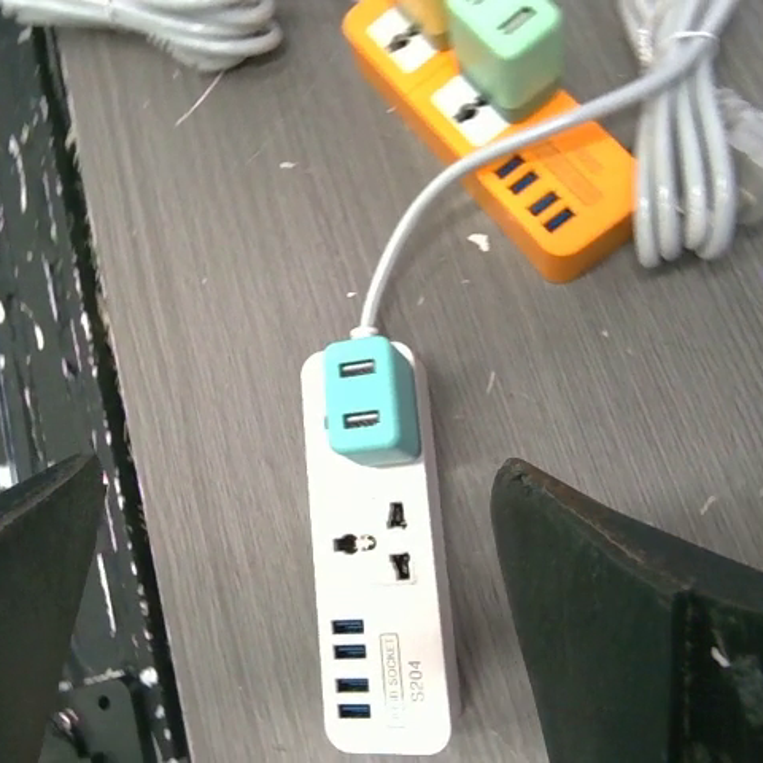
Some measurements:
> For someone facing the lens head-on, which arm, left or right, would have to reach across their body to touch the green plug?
right
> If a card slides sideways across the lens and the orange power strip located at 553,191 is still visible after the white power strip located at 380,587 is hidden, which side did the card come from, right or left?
left
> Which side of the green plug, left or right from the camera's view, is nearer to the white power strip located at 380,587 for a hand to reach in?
left
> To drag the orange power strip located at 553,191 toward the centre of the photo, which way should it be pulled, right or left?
left
